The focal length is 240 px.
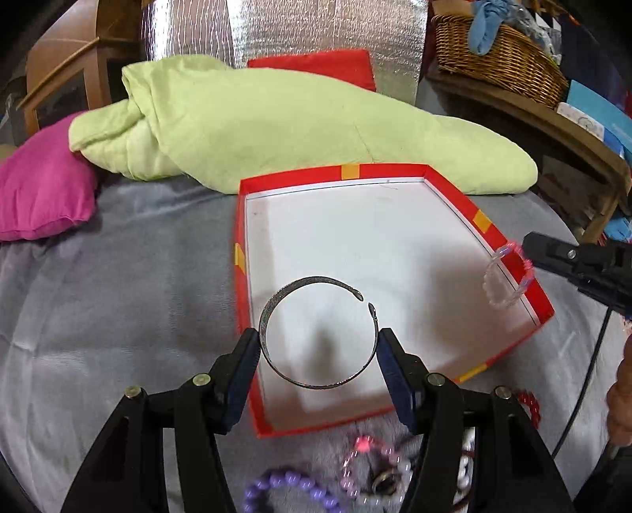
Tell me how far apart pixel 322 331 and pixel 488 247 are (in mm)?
212

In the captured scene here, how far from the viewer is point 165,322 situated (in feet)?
0.57

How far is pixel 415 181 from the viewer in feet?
1.04

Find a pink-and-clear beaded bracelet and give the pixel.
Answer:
(508, 276)

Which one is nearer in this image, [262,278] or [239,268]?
[239,268]

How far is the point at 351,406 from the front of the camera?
0.453 ft

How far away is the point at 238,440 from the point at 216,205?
27.0 centimetres

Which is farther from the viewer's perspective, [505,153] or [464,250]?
[505,153]

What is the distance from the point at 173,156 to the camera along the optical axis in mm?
228

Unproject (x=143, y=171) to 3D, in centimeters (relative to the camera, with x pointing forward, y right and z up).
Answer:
(25.3, -24.0, 13.8)

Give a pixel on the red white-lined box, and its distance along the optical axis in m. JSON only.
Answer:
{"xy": [479, 218], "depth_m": 0.234}

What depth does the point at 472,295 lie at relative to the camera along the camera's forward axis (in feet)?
0.62

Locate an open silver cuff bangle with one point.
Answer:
(318, 333)

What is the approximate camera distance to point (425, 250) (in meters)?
0.23

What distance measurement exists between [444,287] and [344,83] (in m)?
0.31

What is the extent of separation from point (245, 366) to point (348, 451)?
9.5 cm

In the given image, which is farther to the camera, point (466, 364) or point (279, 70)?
point (279, 70)

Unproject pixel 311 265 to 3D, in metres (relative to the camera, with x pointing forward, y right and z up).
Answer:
(0.213, -0.004, 0.004)

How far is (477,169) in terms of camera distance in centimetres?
30.9

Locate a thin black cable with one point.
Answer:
(588,379)

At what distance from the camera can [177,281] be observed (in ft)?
0.67
